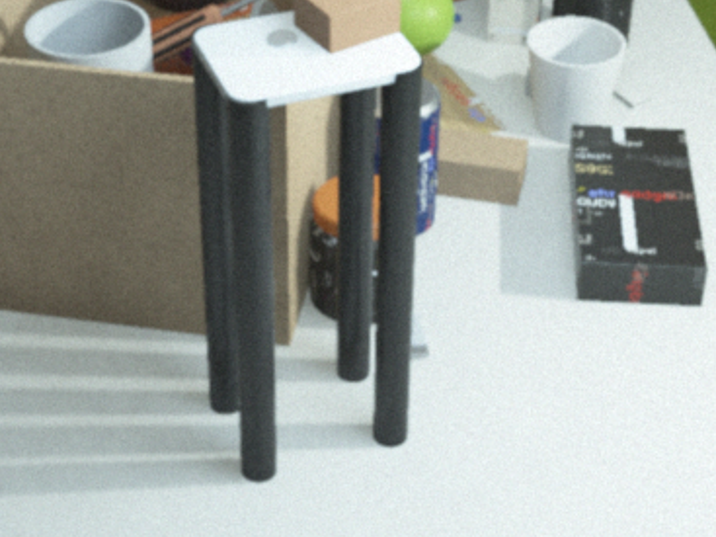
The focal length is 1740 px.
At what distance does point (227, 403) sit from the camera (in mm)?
1214

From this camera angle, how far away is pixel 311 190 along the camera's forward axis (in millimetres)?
1290

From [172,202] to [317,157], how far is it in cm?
13.5

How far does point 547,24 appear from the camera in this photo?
1490 millimetres

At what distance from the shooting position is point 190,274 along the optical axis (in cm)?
125.2

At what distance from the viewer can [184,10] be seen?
139.1 centimetres

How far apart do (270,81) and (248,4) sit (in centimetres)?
30.8

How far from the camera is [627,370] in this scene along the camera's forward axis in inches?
49.76

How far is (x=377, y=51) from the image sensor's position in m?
1.030

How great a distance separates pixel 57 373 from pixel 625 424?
40.5 centimetres

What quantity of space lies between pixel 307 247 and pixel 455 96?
0.309 m

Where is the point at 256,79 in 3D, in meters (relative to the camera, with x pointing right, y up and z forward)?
(-0.059, 0.110, 1.004)

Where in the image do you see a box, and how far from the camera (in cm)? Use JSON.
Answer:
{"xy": [635, 217], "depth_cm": 134.7}

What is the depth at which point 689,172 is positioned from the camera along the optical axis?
1.396 metres

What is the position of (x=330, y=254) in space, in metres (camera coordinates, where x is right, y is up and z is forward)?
(-0.020, 0.010, 1.258)

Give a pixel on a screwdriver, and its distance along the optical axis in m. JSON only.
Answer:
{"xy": [180, 32], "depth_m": 1.292}
